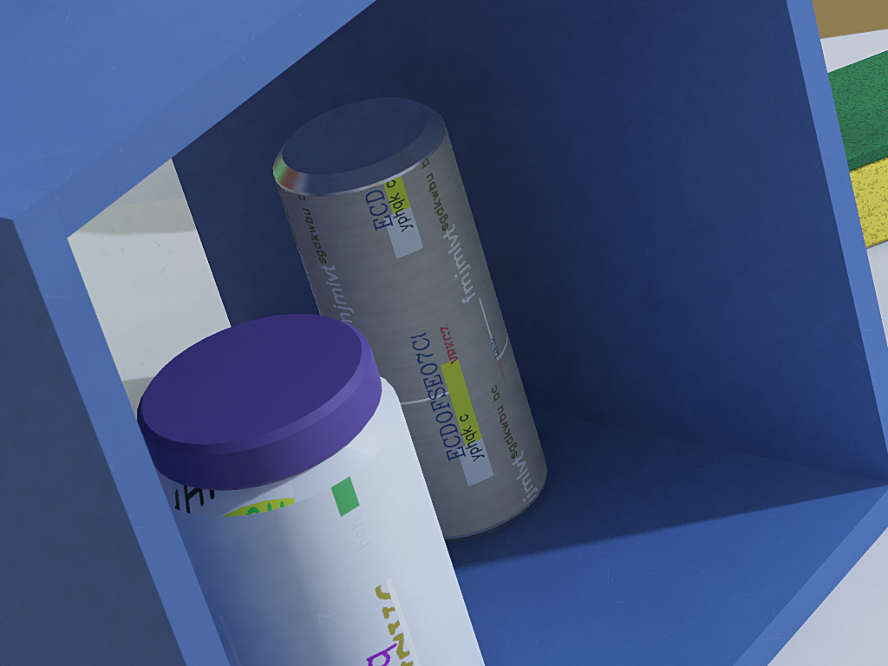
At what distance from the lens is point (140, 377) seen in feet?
3.49

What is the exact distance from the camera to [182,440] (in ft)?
2.48

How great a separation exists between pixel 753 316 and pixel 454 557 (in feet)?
0.39

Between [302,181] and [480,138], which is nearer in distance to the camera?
[302,181]

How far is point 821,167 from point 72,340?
0.930 ft

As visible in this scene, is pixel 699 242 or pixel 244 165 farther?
pixel 244 165

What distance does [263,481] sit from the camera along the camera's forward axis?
75.1cm

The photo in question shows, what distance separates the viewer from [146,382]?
3.474 ft

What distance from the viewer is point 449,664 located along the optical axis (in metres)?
0.80

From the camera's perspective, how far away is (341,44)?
908mm

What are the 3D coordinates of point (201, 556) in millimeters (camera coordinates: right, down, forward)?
(-65, 60, 770)

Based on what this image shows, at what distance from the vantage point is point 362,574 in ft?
2.52

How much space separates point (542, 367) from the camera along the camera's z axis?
936 mm

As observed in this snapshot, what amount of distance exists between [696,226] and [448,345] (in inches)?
3.22

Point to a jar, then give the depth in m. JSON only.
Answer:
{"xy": [303, 500], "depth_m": 0.753}

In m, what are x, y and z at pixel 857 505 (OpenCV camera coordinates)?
(0.123, 0.051, 0.860)

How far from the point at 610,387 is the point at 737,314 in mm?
69

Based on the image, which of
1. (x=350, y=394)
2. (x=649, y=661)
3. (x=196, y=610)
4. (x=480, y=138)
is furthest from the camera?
(x=480, y=138)
